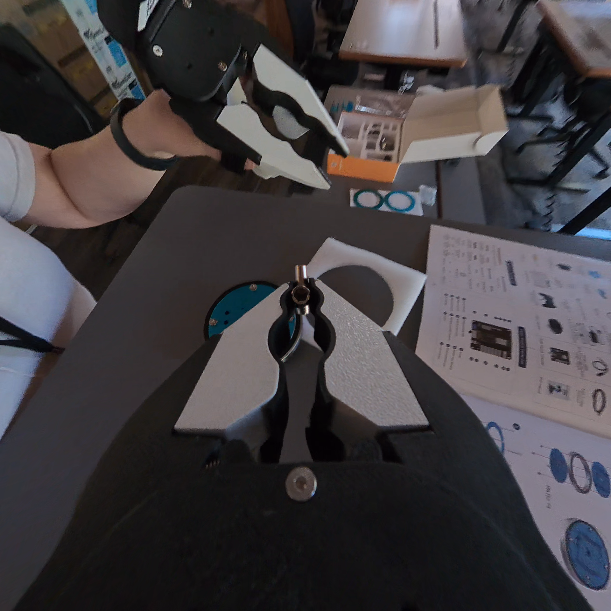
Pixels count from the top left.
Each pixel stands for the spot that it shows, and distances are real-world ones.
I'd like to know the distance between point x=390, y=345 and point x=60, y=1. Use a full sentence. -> The straight-line distance between point x=390, y=345 and point x=60, y=1 is 3.490 meters.
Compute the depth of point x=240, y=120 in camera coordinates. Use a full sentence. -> Seen from the camera, point x=240, y=120 lies at a depth of 0.198 meters.
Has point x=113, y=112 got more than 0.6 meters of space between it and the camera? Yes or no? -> no
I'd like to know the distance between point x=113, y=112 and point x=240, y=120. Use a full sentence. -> In the real scene, point x=113, y=112 and point x=240, y=120 are separated by 0.168 meters, point to point.
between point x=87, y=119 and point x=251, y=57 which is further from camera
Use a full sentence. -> As for point x=87, y=119 and point x=251, y=57, the farther away is point x=87, y=119.
